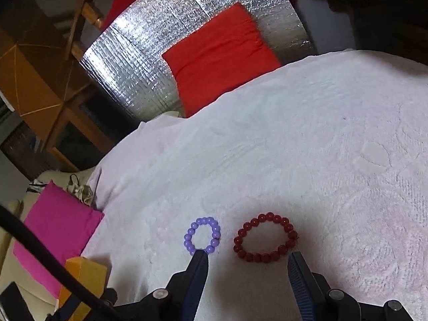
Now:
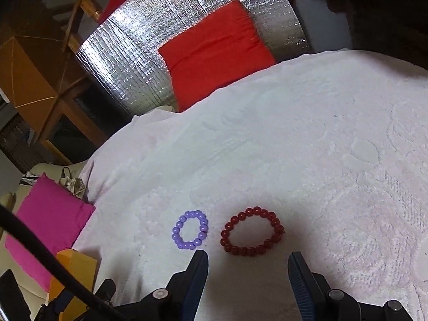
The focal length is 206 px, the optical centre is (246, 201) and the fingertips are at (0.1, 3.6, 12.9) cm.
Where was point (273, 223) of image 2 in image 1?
[286, 228]
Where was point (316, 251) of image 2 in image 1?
[330, 257]
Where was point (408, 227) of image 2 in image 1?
[421, 229]
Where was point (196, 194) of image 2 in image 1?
[207, 201]
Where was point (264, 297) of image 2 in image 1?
[278, 303]
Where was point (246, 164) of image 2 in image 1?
[256, 170]
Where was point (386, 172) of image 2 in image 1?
[398, 175]
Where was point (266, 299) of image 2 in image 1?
[280, 305]
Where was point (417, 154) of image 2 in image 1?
[427, 154]
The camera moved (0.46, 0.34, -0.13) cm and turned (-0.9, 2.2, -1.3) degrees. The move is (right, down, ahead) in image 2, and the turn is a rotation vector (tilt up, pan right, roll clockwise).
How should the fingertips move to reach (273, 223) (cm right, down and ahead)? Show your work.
Match in image 1: (286, 228)
Lens distortion: small
Corrected for the turn = (286, 228) rotated by (0.9, -2.2, 1.3) degrees = (277, 225)
Parallax in x = 277 - 273 = 4 px, too small to triangulate
Depth by eye: about 20.6 cm
Right of the camera = (x - centre x) * depth / focal length = (273 - 246) * 20.6 / 206 = 2.7 cm
Down from the camera = (y - centre y) * depth / focal length = (223 - 201) * 20.6 / 206 = 2.2 cm
Offset = (right, down, depth) - fingertips = (2.7, 2.2, 20.6) - (0.1, 3.6, 12.9) = (2.6, -1.4, 7.7) cm
Would the fingertips close on that exact spot? no
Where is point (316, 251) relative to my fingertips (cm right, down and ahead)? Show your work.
Match in image 1: (330, 257)
Lens distortion: too large to triangulate
Depth by eye: about 17.1 cm
Right of the camera: about 6.2 cm
Down from the camera: about 4.5 cm
Offset = (right, down, depth) - fingertips = (6.2, 4.5, 17.1) - (0.1, 3.6, 12.9) = (6.1, 0.9, 4.2) cm
Would the fingertips close on that exact spot? no
